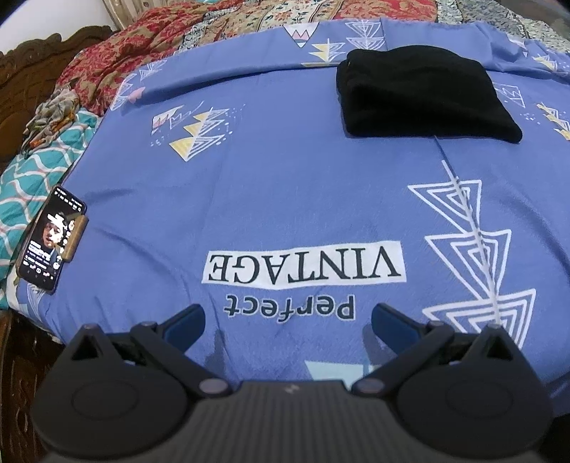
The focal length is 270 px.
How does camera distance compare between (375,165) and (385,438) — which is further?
(375,165)

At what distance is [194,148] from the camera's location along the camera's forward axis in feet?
1.086

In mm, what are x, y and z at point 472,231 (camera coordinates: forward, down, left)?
(185, -12, -151)

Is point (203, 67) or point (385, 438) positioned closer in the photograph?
point (385, 438)

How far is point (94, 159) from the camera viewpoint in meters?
0.440

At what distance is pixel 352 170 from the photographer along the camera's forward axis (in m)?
0.254

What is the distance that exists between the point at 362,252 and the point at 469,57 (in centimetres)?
49.6

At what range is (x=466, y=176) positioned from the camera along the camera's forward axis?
0.215 m

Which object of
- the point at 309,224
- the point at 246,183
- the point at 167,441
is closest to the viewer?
the point at 167,441

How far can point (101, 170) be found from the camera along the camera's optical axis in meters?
0.391

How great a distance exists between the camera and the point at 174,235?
0.253 metres

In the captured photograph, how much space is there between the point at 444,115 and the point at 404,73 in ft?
0.238

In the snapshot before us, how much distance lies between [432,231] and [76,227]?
472mm

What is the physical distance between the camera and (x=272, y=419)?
0.049 metres

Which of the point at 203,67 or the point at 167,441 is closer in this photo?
the point at 167,441

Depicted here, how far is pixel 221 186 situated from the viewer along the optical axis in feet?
0.915

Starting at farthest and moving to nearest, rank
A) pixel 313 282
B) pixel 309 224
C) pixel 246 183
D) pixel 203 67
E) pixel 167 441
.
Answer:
pixel 203 67 → pixel 246 183 → pixel 309 224 → pixel 313 282 → pixel 167 441

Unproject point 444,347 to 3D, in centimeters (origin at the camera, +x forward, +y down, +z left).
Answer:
(7.7, 3.5, -5.3)

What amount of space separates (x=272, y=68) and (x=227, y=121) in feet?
0.619

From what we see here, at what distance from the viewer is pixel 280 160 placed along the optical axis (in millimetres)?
283

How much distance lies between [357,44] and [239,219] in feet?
1.490

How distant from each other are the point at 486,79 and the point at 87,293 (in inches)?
22.33

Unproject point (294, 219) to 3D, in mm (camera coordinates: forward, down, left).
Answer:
(235, -22, -2)
